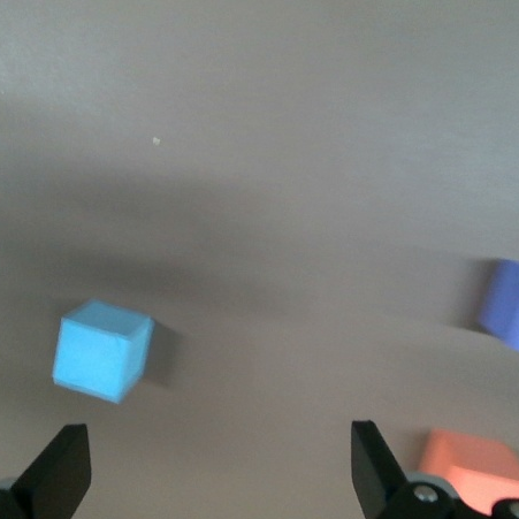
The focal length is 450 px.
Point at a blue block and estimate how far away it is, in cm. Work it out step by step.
Location: (102, 336)
Endpoints: (88, 393), (114, 306)
Size in the image = sqrt((114 - 88)**2 + (393 - 306)**2) = 91 px
True size ~ 8.2 cm
Distance = focal length * true size / size in the image = 450 * 8.2 / 91 = 40.5 cm
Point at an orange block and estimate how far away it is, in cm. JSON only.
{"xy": [481, 467], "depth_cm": 36.8}
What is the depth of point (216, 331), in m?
0.424
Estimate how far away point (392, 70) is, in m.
0.353
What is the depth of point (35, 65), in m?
0.389
